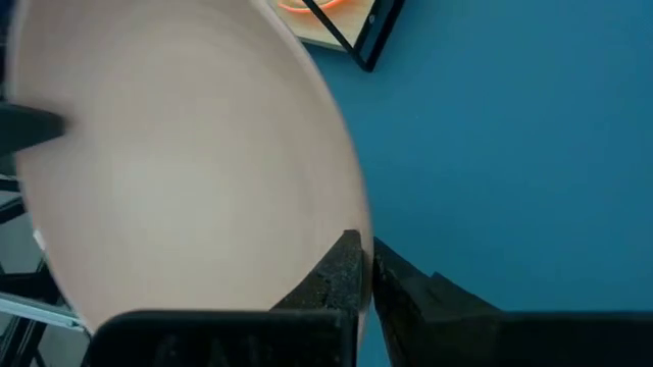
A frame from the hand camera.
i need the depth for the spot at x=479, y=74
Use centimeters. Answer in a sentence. From the viewpoint of this photo, the spot at x=479, y=74 is 29.1 centimeters away.
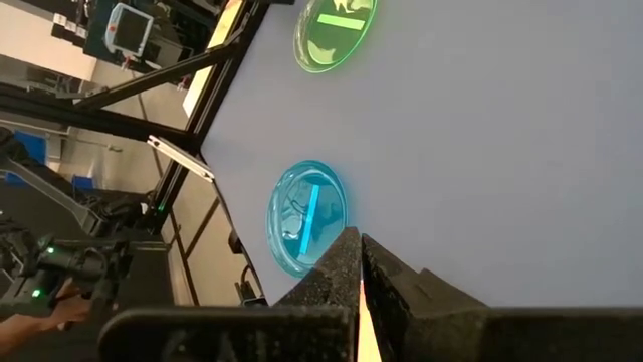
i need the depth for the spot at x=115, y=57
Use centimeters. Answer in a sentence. From the viewpoint of this photo, the spot at x=115, y=57 is 219.7 centimeters away.
